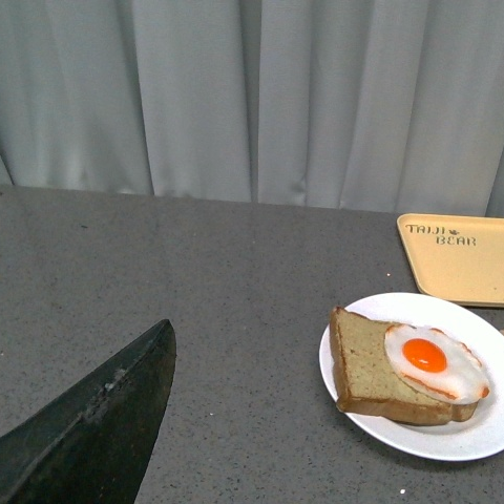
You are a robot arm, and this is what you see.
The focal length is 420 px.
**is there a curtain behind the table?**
Yes, a grey curtain hangs behind it.

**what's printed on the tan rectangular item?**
It has the words TAIJI BEAR printed on it.

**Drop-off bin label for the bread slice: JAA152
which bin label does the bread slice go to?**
JAA152

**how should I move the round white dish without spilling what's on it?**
Grip the rim, keep it level

**Is the plate @ 498,410 at a distance of less than 500 mm from the tips of the gripper fingers? Return a boolean.**
true

